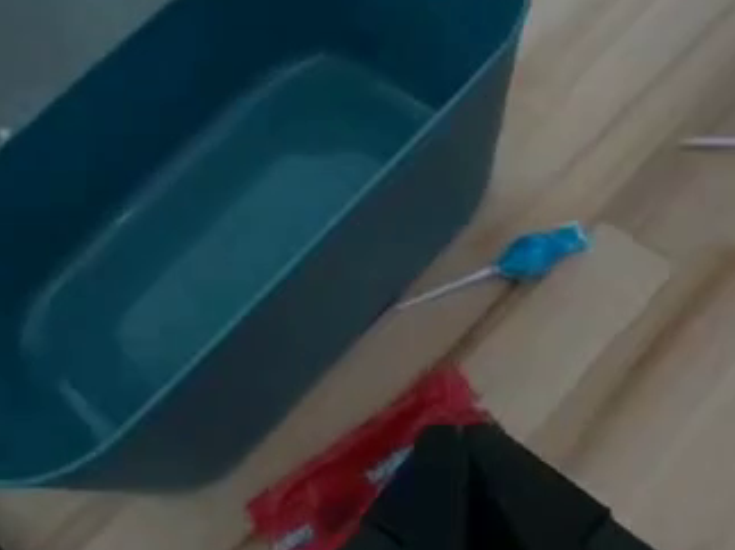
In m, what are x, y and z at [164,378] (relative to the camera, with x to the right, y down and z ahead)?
(-0.098, 0.051, 0.358)

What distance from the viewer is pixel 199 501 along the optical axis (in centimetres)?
32.8

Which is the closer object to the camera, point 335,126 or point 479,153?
point 479,153

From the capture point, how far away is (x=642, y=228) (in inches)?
13.76

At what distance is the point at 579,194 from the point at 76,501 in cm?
28.2

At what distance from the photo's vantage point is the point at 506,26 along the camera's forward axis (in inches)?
11.70

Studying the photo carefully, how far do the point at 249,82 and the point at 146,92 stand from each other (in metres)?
0.062

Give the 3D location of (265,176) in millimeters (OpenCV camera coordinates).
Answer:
(-55, -53, 402)

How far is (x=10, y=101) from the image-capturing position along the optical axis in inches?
66.25

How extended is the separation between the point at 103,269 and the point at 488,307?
0.203 metres

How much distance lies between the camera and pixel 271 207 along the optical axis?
392mm

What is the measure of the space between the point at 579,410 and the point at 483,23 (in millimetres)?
171

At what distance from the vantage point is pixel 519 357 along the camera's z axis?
1.087 ft

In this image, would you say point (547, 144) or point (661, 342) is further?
point (547, 144)

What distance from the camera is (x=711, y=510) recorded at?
287mm

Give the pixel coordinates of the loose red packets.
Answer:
[367, 473]

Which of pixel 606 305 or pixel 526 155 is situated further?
pixel 526 155

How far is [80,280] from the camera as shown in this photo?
393 millimetres
